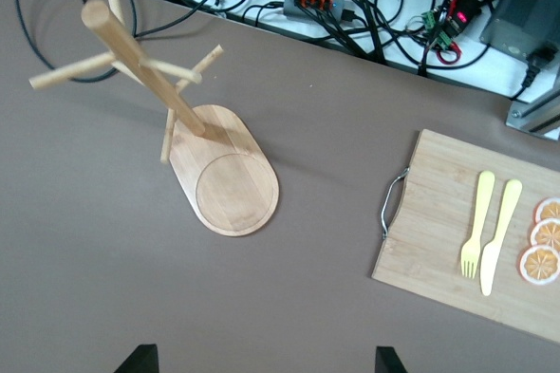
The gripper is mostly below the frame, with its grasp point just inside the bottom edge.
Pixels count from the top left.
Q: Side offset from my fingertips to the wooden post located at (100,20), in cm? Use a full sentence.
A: The side offset from the fingertips to the wooden post located at (100,20) works out to 14.5 cm to the left.
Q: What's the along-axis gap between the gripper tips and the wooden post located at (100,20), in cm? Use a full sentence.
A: Moving straight along its axis, the tool tip reaches the level of the wooden post located at (100,20) after 15.3 cm.
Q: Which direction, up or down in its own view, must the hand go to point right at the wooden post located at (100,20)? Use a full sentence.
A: For the jaws to point directly at the wooden post located at (100,20), the camera frame direction is up.
